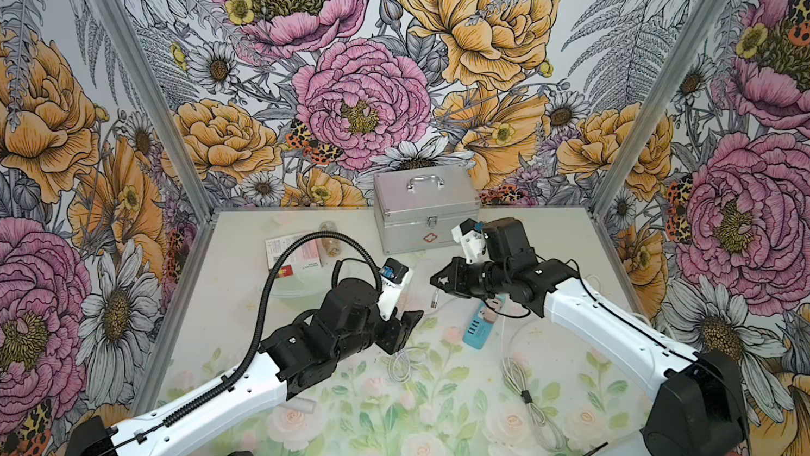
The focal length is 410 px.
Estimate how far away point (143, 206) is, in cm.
96.5
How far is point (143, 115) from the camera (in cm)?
96.2
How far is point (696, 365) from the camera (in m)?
0.454
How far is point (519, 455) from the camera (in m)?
0.809
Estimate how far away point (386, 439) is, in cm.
82.7
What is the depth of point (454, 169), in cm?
114.5
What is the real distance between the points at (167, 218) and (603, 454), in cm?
107.6
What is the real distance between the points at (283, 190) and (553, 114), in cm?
76.9
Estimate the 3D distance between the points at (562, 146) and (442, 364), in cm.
66.0
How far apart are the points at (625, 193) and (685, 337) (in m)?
0.421
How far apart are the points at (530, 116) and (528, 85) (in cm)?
8.7
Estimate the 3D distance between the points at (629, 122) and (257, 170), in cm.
100.1
